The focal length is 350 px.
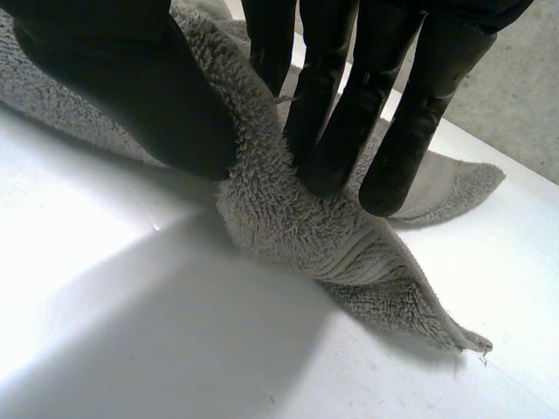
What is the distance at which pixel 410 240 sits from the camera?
0.841 feet

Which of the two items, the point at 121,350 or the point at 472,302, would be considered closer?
the point at 121,350

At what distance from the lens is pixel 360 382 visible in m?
0.149

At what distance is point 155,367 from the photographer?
125 mm

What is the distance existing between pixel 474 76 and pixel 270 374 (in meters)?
0.635

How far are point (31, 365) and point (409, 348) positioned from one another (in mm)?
159

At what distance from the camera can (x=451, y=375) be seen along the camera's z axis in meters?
0.170

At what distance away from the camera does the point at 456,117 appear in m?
0.623

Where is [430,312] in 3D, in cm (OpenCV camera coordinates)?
(7.4, 5.1, 16.4)

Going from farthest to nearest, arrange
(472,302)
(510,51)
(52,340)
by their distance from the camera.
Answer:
(510,51), (472,302), (52,340)

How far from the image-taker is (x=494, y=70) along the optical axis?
56.9 centimetres

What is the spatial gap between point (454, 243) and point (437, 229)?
0.055 feet

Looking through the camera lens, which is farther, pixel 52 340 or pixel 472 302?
pixel 472 302

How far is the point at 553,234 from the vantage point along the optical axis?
0.366 meters

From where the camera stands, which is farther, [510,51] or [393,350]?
[510,51]

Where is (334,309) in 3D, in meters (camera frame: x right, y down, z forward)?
(0.029, 0.051, 0.169)

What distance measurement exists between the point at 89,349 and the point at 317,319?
0.312ft

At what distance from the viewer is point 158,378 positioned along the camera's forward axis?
123 mm

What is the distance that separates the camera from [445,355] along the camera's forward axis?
6.94 inches

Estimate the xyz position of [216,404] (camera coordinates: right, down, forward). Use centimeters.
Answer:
(-2.2, 7.1, 12.3)

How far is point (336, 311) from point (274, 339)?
3.7 cm

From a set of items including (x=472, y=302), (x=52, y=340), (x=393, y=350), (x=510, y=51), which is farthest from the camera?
(x=510, y=51)
